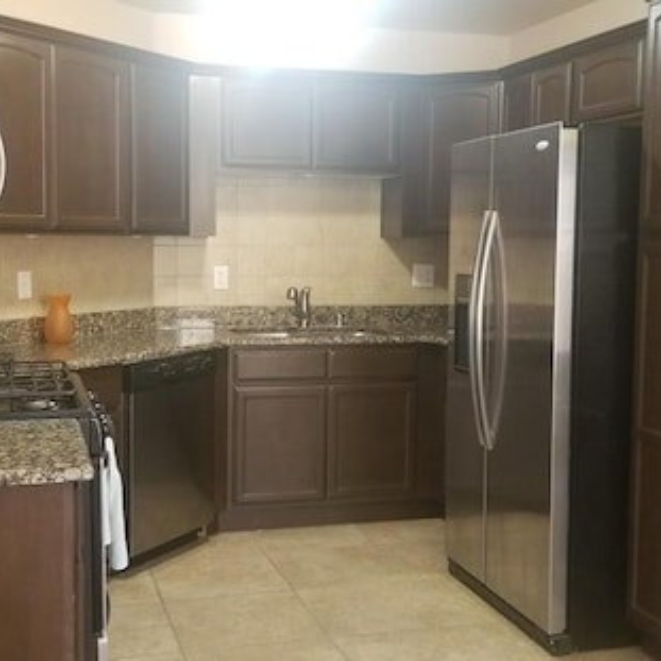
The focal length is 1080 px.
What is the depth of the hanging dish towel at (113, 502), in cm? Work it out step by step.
Edge pixels: (107, 435), (118, 571)
True span ≈ 33.2 cm
Span in pixels = √((118 − 107)² + (571 − 435)²) = 136 px
Distance = focal length × true span ÷ span in pixels = 1080 × 33.2 ÷ 136 = 263.6 cm
